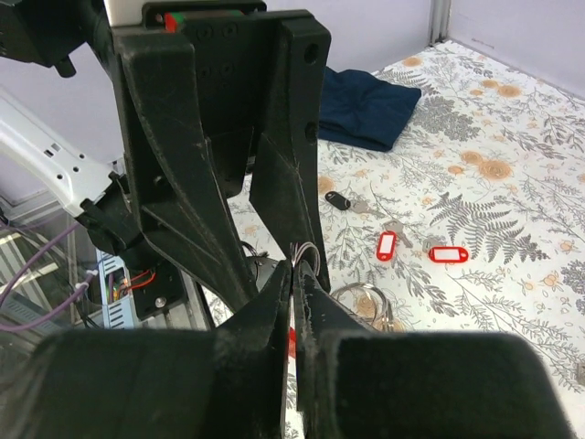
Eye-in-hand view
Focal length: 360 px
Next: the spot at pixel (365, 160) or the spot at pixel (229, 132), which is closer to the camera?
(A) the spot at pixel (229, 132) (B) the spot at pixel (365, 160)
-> (A)
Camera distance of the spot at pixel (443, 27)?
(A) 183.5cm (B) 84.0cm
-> (B)
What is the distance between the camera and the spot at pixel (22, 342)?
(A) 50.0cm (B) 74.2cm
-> (A)
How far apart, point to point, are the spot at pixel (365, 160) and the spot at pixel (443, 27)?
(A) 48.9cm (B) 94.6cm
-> (A)
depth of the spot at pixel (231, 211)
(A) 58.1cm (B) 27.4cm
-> (A)
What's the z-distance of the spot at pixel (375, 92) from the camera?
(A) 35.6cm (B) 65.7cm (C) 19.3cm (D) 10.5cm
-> (B)
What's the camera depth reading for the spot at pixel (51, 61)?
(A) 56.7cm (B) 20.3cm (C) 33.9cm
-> (B)
